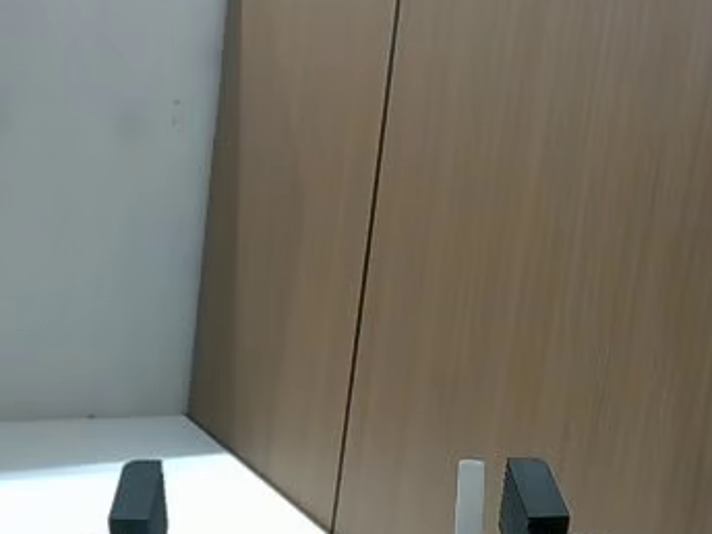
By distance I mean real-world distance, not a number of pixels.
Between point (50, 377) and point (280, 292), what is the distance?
0.28 m

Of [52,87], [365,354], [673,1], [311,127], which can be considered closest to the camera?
[673,1]

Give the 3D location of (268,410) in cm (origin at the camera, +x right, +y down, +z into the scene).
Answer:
(-8.5, 13.8, 77.3)

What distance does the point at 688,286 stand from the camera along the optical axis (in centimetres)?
41.9

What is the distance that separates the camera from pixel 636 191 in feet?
1.47

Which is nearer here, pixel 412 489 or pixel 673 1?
pixel 673 1

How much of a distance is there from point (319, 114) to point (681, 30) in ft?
1.13

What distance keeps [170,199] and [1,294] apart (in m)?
0.20

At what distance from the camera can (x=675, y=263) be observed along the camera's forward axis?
42.5 centimetres

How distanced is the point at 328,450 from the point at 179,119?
0.40m

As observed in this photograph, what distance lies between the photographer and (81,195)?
82.5cm

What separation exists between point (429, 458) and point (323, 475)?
143mm

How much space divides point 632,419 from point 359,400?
0.840 ft

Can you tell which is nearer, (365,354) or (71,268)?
(365,354)

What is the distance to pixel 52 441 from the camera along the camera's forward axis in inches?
30.88

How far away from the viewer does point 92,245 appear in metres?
0.84

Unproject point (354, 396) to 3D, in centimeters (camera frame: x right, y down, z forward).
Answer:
(-0.2, 10.4, 65.5)

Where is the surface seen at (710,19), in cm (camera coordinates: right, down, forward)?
(17.1, -11.9, 41.8)

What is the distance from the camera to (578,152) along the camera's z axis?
1.575ft

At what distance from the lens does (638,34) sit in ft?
1.48

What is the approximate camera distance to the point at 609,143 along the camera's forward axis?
463 millimetres

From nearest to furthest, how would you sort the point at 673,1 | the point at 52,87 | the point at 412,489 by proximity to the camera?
1. the point at 673,1
2. the point at 412,489
3. the point at 52,87

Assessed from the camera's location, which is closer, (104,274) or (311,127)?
(311,127)
